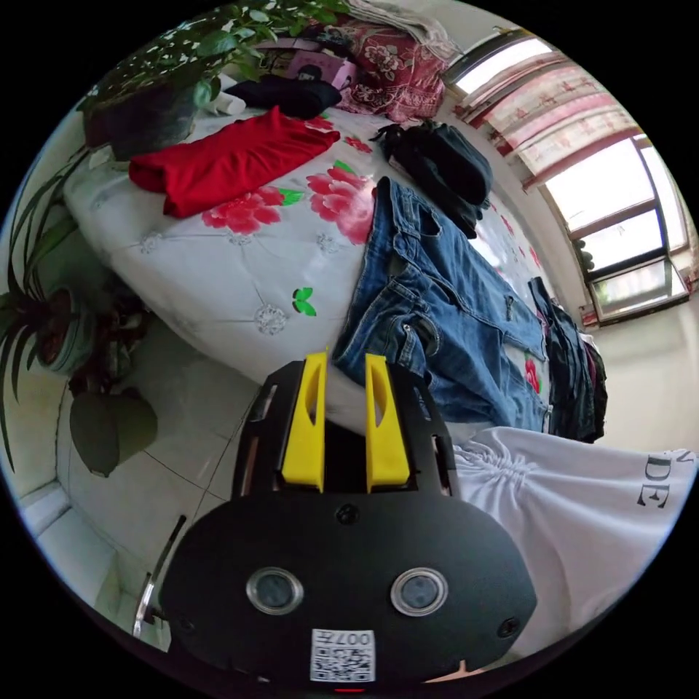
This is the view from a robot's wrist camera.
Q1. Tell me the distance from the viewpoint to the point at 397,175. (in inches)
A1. 14.2 inches

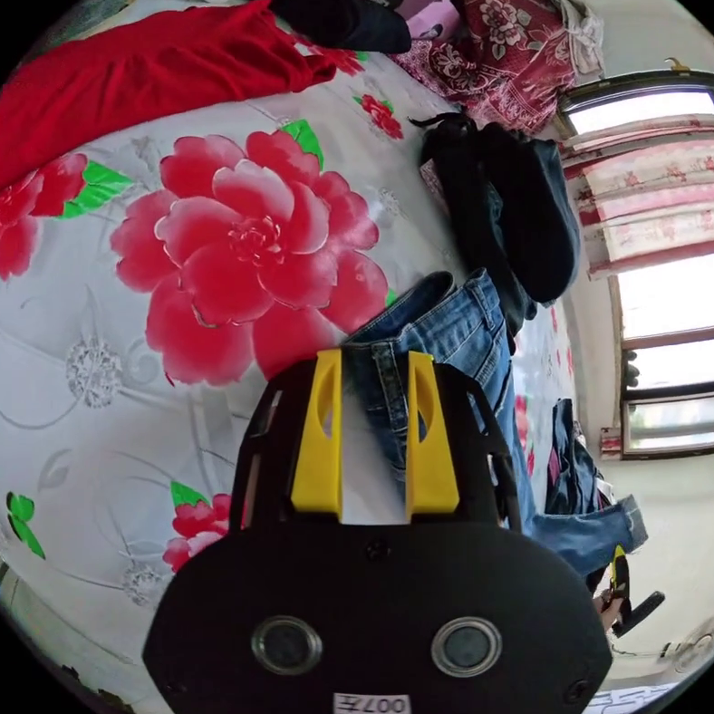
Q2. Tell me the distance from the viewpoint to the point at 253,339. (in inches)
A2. 5.3 inches

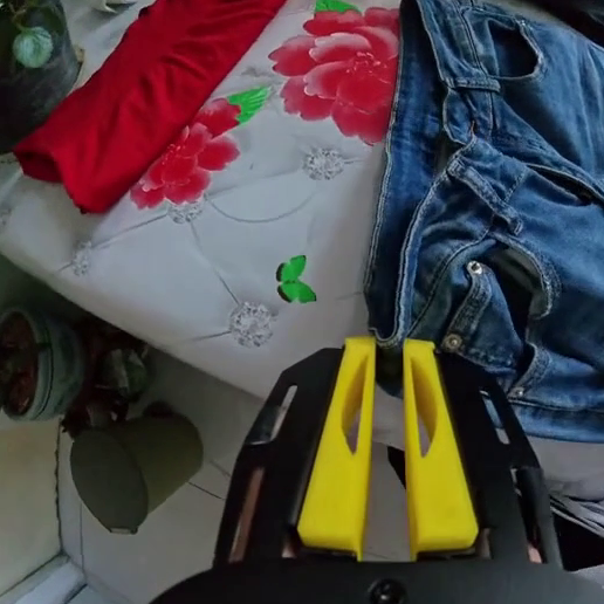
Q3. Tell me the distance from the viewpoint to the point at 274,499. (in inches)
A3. 2.6 inches

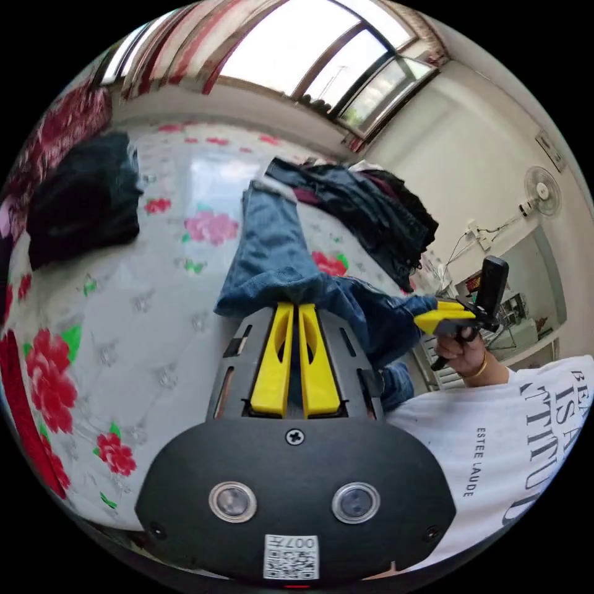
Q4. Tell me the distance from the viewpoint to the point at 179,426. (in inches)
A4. 7.1 inches

